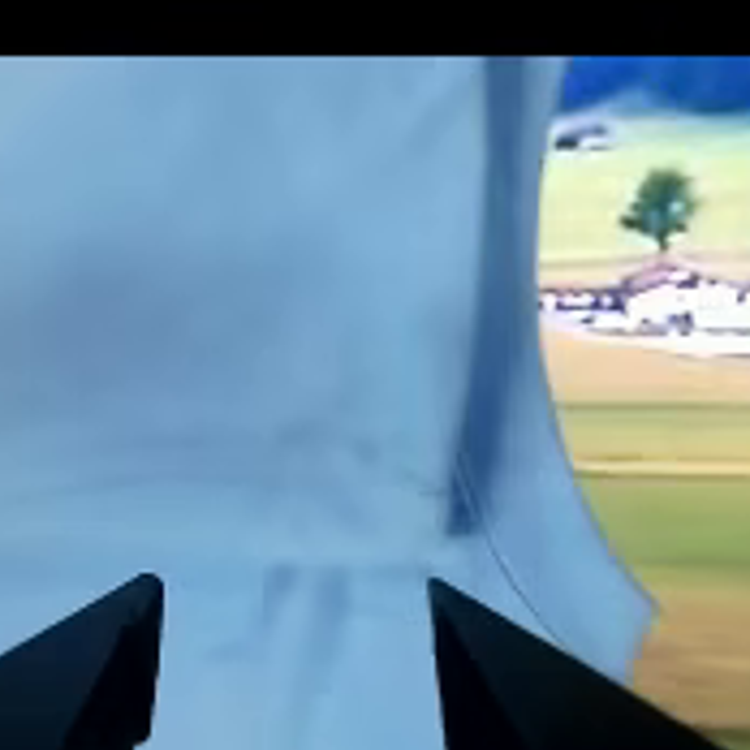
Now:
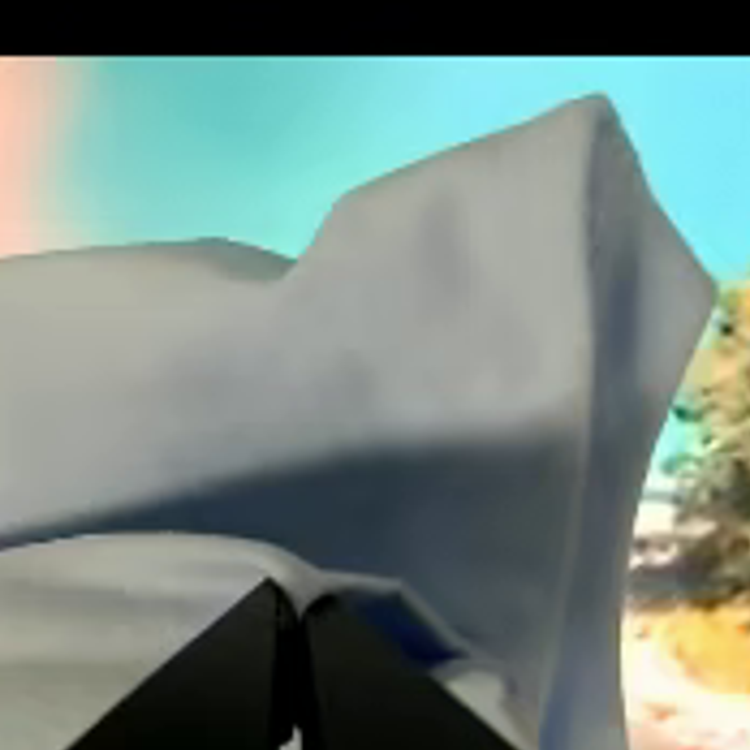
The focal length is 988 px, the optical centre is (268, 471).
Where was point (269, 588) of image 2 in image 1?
on the gripper
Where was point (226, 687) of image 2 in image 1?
on the gripper
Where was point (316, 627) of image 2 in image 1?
on the gripper
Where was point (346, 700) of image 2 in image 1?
on the gripper
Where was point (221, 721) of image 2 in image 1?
on the gripper
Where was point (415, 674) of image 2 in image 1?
on the gripper
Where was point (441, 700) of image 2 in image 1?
on the gripper
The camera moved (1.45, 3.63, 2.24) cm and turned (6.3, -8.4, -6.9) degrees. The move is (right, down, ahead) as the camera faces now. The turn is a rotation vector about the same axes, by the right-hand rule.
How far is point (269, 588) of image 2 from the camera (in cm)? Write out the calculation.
In image 1: it moves with the camera, so can't triangulate
Estimated depth ≈ 15.5 cm
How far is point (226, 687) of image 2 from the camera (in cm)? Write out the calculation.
In image 1: it moves with the camera, so can't triangulate
Estimated depth ≈ 11.8 cm
